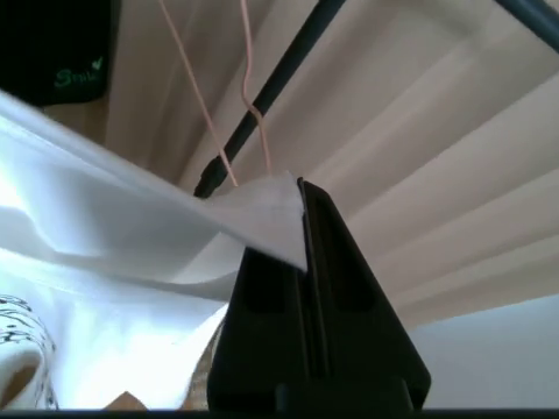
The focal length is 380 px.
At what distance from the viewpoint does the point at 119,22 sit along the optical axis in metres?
0.608

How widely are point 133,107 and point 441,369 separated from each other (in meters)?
1.216

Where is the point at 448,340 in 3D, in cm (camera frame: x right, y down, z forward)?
(56.0, 43.4, 127.5)

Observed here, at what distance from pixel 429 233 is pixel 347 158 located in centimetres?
32.4

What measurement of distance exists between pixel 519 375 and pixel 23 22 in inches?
51.97

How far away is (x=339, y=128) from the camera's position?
740 millimetres

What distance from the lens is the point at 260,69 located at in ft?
2.028

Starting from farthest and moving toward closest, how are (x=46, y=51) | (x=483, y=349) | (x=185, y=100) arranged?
(x=483, y=349) → (x=185, y=100) → (x=46, y=51)

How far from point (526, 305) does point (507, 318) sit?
69mm

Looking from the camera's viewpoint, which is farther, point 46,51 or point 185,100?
point 185,100

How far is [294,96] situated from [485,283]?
0.791 meters

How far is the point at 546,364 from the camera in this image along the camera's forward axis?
38.94 inches

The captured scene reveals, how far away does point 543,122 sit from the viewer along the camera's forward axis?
633 millimetres

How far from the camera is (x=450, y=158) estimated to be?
74.3 cm

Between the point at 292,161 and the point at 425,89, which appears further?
the point at 292,161

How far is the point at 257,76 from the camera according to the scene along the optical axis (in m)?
0.633

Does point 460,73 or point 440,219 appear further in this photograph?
point 440,219

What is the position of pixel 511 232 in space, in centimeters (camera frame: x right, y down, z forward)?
(52.9, 5.1, 88.2)

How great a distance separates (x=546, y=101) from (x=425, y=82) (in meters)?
0.184

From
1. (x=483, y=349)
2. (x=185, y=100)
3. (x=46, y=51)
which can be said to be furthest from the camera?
(x=483, y=349)

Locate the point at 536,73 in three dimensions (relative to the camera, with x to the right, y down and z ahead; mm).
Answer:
(371, -197, 560)

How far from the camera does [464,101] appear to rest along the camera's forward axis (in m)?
0.630

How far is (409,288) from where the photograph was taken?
124.0 cm
